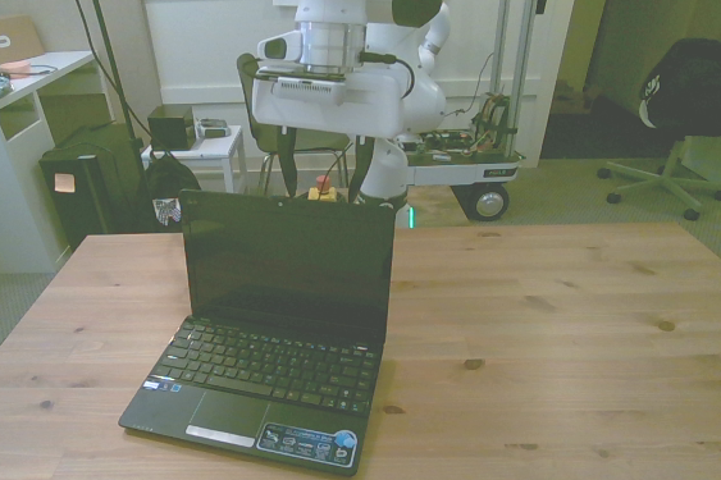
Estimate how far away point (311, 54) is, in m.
0.581
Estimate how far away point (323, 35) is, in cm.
56.8
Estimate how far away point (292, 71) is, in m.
0.612
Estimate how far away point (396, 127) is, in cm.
60.2
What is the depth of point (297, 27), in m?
0.586
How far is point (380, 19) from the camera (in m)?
0.645
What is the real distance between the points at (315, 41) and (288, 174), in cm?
17.8
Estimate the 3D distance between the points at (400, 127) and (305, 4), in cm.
17.8
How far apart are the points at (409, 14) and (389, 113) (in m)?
0.137
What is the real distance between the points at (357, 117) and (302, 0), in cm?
14.5
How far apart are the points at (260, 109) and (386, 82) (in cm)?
17.1
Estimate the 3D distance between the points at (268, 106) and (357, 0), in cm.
16.7
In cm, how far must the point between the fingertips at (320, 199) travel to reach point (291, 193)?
4.2
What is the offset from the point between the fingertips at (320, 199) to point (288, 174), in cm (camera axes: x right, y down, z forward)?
-4.4, -3.2, -0.8
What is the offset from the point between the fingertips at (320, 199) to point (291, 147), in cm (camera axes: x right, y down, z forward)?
-4.0, -6.5, -2.4
